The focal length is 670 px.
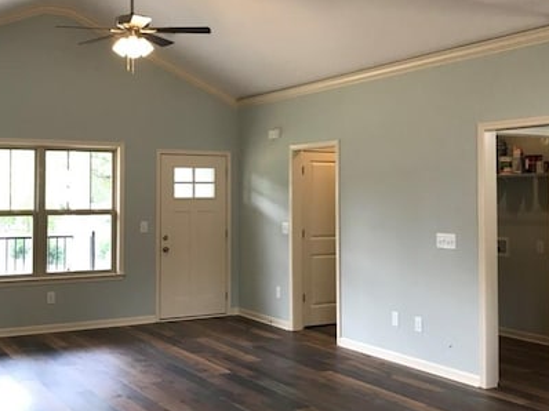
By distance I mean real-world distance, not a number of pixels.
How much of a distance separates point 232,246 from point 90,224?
1757 millimetres

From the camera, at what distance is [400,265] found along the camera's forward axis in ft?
19.3

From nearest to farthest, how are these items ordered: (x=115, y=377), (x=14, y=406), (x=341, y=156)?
(x=14, y=406), (x=115, y=377), (x=341, y=156)

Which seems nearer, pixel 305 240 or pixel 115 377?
pixel 115 377

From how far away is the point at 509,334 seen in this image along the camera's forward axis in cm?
683

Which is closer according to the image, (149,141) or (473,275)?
(473,275)

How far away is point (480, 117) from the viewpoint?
5200mm

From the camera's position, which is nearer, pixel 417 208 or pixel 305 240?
pixel 417 208

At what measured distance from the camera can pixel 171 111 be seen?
25.0 ft

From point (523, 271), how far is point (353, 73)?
253cm

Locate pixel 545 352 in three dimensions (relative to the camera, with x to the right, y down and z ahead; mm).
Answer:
(2429, 1316, 6243)

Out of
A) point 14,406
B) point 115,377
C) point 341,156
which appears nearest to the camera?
point 14,406

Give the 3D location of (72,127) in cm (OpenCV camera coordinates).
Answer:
(-216, -83, 698)

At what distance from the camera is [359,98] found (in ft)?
20.7

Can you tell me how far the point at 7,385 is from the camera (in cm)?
493

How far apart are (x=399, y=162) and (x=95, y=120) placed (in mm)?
3306

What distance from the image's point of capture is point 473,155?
206 inches

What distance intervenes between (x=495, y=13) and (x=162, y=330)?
14.8ft

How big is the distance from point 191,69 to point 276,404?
427cm

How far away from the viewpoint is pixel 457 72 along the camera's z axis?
539cm

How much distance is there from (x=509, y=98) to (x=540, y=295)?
2.37 meters

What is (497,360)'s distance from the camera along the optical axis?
5.21 m

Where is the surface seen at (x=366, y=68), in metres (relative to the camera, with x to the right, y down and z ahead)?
(0.83, -1.25, 6.11)
